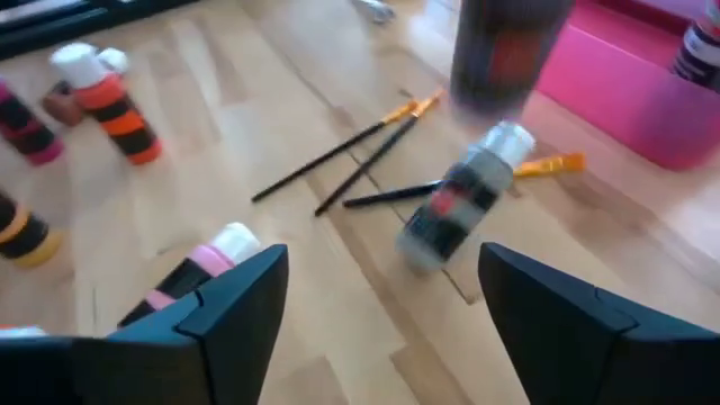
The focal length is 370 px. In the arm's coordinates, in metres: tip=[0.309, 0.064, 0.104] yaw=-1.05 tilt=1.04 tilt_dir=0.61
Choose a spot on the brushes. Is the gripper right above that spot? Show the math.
Brushes: at (368, 164)
Spot straight below the gripper: (410, 366)
Gap right in the image ≈ -0.020 m
Gap up in the image ≈ 0.153 m
Image right, in the arm's axes = (cos(yaw), sin(yaw)) = (cos(-1.05), sin(-1.05)) = (0.498, -0.867)
Image up, in the arm's axes = (-sin(yaw), cos(yaw)) = (0.867, 0.498)
Move = gap right × image right + gap up × image up = -0.020 × (0.498, -0.867) + 0.153 × (0.867, 0.498) = (0.123, 0.094) m
Target = tip + move = (0.309, 0.064) + (0.123, 0.094) = (0.432, 0.158) m
Distance to move = √(0.123² + 0.094²) = 0.155 m
Lined up (within 0.02 m)? 0.155 ≥ 0.02, so no
